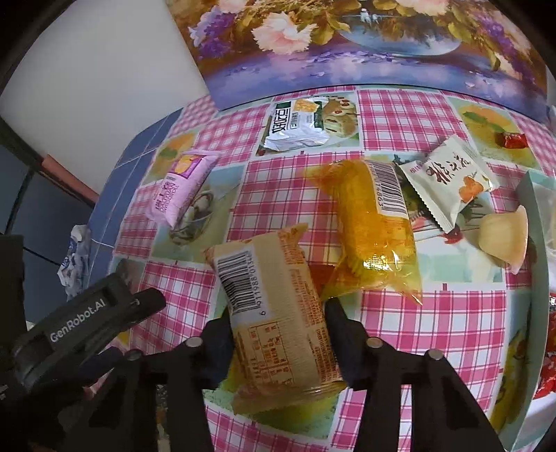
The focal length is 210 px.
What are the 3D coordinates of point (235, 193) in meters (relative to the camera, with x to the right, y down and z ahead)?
(-0.048, -0.053, 0.215)

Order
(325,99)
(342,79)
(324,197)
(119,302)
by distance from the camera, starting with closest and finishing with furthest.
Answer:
1. (119,302)
2. (324,197)
3. (325,99)
4. (342,79)

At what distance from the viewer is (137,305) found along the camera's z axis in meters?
0.107

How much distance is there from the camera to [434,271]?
0.121 meters

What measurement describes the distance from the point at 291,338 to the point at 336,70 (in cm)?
31.3

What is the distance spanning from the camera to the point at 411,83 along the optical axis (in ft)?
0.608

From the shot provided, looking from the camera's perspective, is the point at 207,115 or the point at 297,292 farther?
the point at 207,115

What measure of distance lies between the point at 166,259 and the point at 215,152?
0.140m

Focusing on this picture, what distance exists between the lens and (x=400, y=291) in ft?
0.410

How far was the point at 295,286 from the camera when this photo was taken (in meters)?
0.097

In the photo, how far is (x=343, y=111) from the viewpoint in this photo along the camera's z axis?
208mm

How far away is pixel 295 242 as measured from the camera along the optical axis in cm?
10.9

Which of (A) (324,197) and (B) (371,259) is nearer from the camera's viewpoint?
(B) (371,259)

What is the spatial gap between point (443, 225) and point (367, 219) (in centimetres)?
7.4

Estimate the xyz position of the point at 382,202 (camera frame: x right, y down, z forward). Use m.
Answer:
(0.056, -0.023, 0.108)

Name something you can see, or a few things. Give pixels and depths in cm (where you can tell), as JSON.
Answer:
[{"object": "tan barcoded snack pack", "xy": [274, 309], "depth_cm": 9.2}, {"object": "flower painting", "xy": [365, 45]}, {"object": "pink Swiss roll pack", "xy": [177, 187], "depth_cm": 21.1}, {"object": "green-and-white pack", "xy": [298, 125], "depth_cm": 18.3}, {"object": "red candy", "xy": [511, 138]}, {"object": "yellow clear-wrapped snack", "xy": [375, 229]}]

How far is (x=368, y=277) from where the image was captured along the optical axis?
0.109 meters

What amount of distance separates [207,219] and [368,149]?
0.178m
